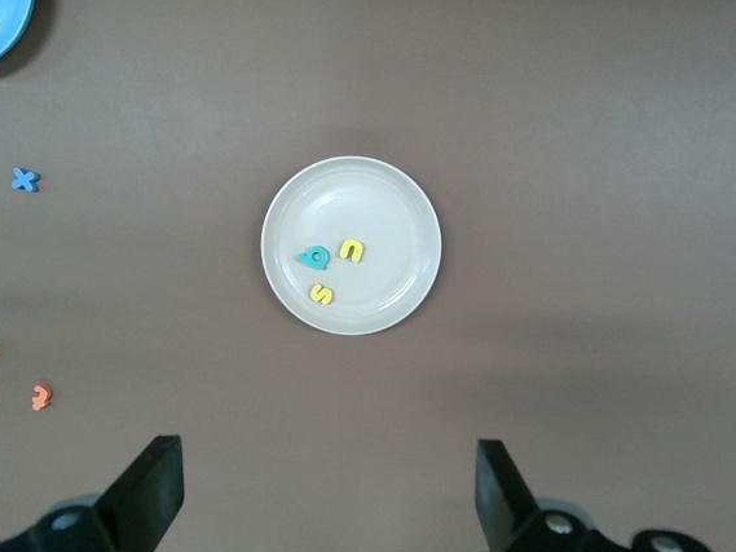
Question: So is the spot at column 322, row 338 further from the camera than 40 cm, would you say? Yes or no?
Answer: yes

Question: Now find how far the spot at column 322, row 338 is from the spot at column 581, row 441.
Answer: Close to 33.9 cm.

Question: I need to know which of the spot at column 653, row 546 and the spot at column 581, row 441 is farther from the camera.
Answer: The spot at column 581, row 441.

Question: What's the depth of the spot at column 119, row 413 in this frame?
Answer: That's 61.5 cm.

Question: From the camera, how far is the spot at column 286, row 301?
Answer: The camera is 56.6 cm from the spot at column 286, row 301.

